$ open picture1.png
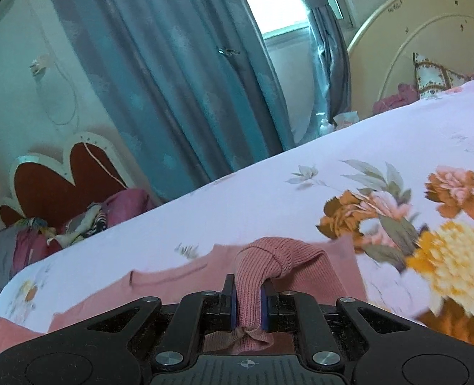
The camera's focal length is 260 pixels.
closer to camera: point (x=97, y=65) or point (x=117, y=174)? point (x=97, y=65)
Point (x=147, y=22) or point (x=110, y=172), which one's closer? point (x=147, y=22)
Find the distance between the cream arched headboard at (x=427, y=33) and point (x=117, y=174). 1.906 meters
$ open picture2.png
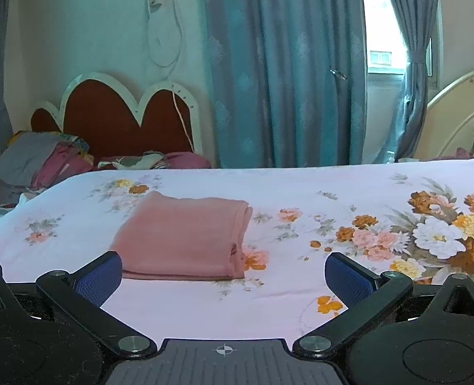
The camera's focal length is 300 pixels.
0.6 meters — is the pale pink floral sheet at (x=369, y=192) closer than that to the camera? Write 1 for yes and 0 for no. 0
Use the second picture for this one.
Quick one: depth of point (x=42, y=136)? 1.667 meters
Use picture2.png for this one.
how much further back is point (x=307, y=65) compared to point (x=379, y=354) 1.402 meters
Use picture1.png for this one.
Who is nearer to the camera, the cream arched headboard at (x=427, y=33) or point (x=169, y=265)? point (x=169, y=265)
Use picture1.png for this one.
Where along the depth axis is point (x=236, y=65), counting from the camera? 1.097 meters
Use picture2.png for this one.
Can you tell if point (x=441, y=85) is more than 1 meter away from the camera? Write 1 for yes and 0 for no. 1
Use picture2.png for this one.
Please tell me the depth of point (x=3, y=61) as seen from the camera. 1.650 meters
